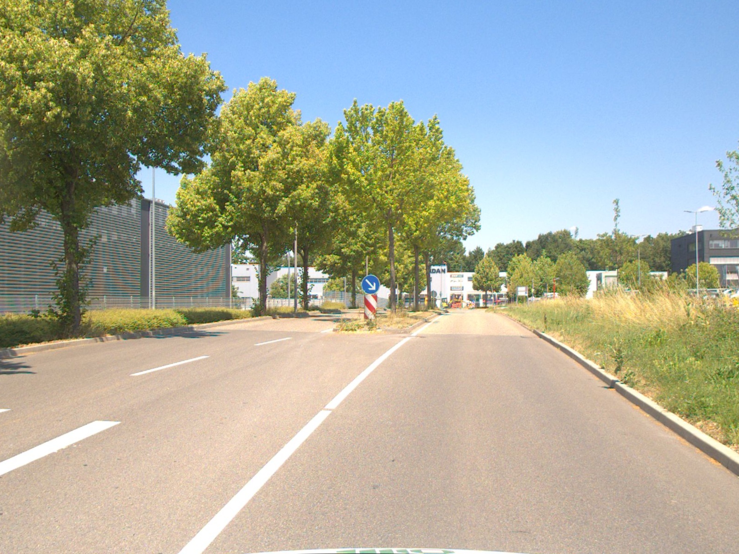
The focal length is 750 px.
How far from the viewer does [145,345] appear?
16379 millimetres

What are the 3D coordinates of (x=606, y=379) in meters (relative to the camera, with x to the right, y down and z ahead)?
(3.85, 1.59, 12.18)

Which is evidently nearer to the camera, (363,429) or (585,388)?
(363,429)

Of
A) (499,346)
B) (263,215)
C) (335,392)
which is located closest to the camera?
(335,392)

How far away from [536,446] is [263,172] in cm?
2479

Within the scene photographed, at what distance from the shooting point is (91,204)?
712 inches

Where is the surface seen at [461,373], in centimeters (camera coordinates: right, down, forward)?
(152, 152, 1239)

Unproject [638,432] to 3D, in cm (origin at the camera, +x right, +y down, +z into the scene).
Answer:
(285, 157, 797)

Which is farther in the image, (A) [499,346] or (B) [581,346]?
(A) [499,346]

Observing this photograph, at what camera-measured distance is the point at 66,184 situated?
58.8ft

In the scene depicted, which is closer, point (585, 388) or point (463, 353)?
point (585, 388)

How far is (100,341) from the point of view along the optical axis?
17082 mm

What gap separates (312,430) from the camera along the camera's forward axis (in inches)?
291

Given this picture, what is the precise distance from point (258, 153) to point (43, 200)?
1550 centimetres

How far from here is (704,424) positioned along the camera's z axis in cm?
787

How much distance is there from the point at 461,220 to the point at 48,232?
28227 mm

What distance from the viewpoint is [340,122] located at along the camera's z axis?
2945 cm

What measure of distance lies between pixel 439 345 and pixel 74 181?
947 centimetres

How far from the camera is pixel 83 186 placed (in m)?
19.4

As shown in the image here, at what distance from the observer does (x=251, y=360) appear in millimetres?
13228

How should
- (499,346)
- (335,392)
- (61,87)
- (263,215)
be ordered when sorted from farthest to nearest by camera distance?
1. (263,215)
2. (499,346)
3. (61,87)
4. (335,392)

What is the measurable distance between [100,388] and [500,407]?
201 inches

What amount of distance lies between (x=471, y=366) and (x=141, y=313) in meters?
20.0
